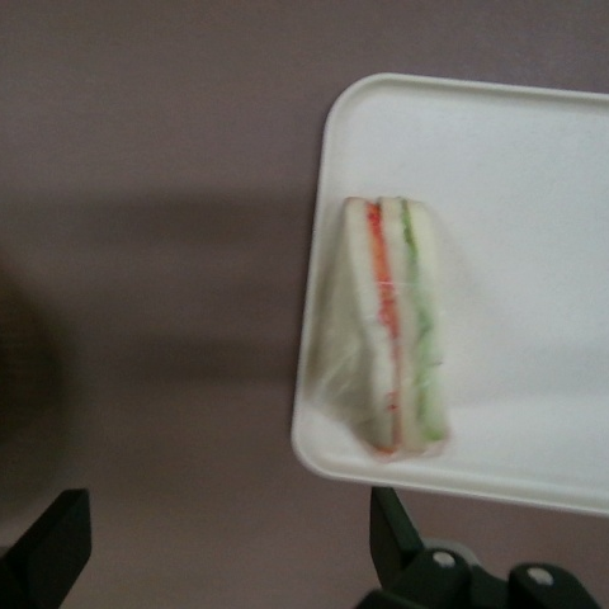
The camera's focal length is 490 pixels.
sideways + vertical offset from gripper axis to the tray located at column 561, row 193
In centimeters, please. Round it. Right by 17 centimetres; up by 10 centimetres.
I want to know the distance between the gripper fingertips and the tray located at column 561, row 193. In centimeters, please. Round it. 25 centimetres.
